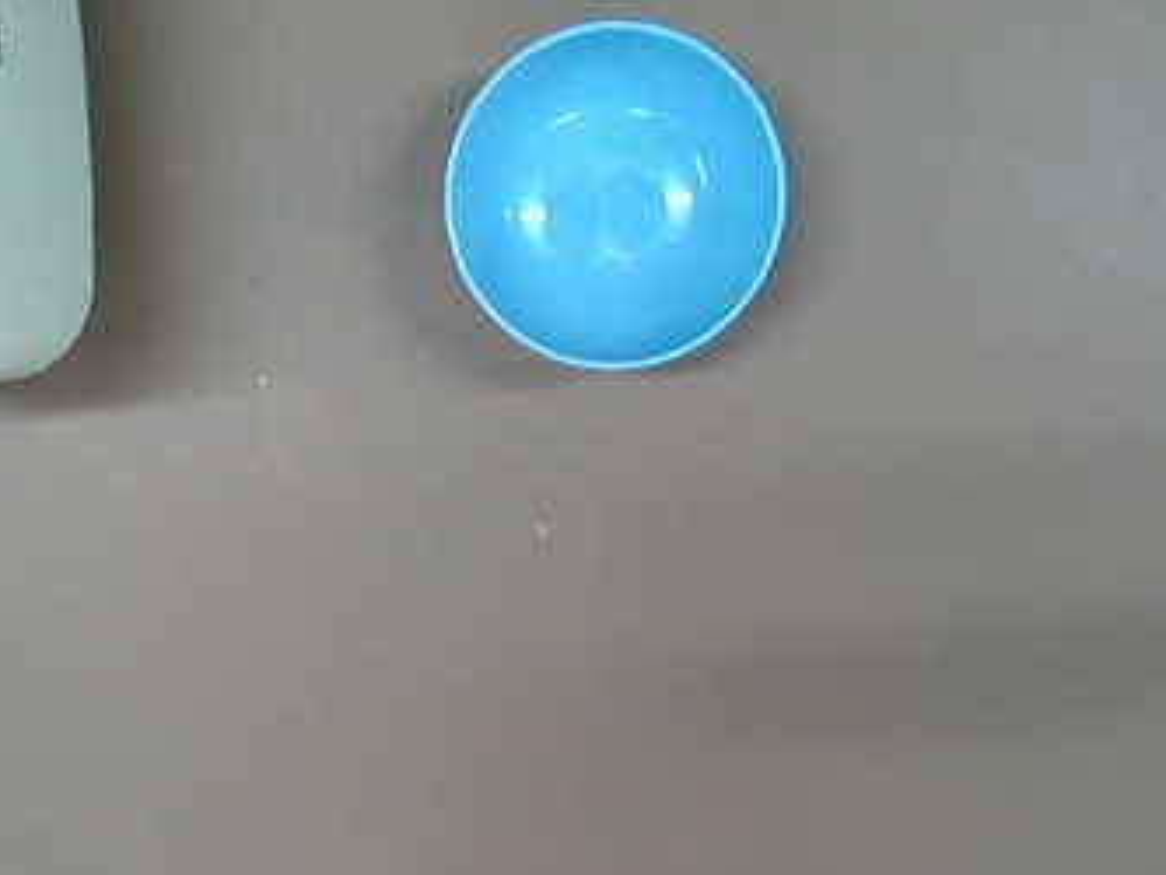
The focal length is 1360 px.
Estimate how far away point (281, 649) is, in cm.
62.1
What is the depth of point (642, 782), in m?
0.628
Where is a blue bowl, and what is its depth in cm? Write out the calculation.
Position in the image: (618, 162)
Edge pixels: (616, 22), (616, 369)
Size in pixels = 369 - 22 = 347 px
Actual size: about 13.8 cm
Depth = focal length * actual size / size in pixels = 1360 * 13.8 / 347 = 54.1 cm
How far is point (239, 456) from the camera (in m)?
0.608
